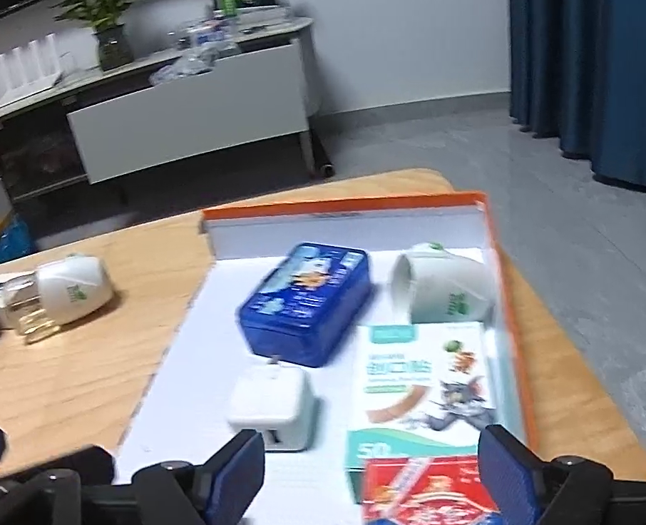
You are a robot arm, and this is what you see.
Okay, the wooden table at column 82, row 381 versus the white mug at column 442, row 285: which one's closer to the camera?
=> the white mug
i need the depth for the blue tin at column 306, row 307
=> about 31.9 cm
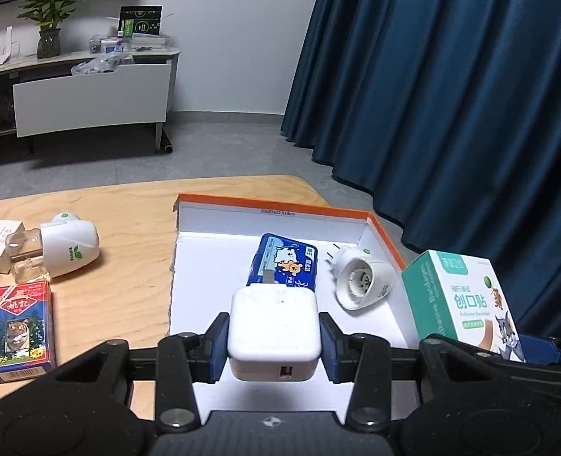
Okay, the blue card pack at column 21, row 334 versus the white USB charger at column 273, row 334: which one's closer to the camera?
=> the white USB charger
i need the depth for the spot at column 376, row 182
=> about 136.9 cm
